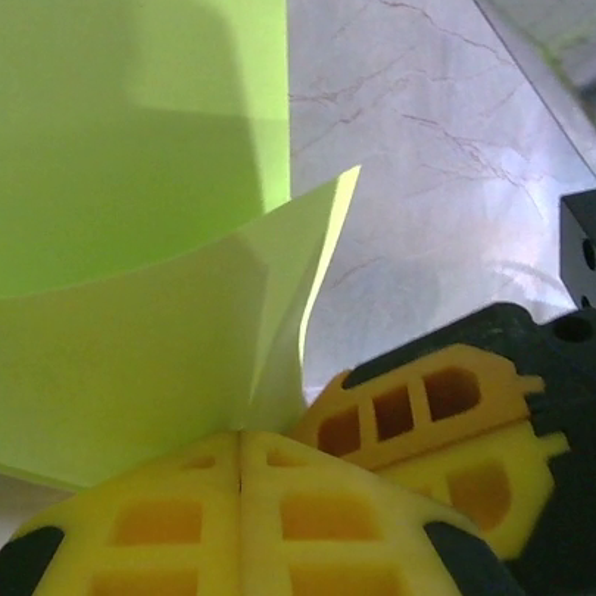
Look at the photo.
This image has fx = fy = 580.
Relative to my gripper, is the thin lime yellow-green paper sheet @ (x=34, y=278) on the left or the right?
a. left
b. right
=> a
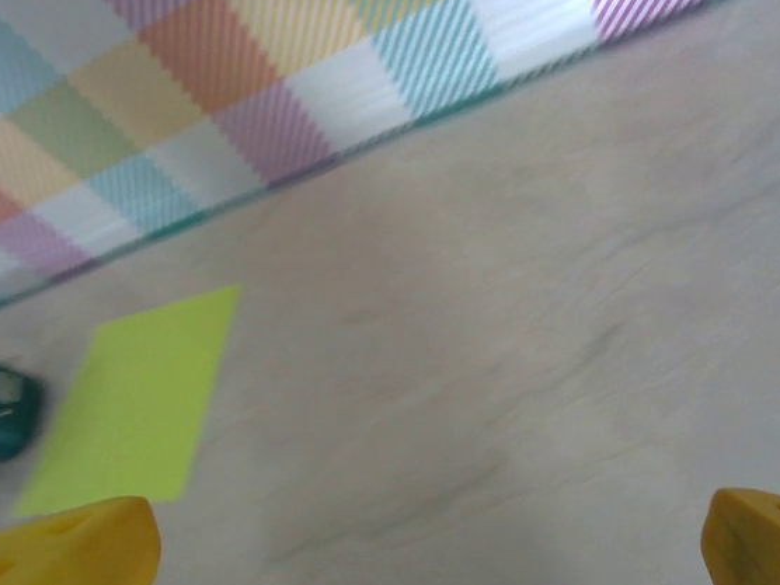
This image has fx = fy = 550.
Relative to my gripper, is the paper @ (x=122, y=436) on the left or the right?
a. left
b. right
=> a
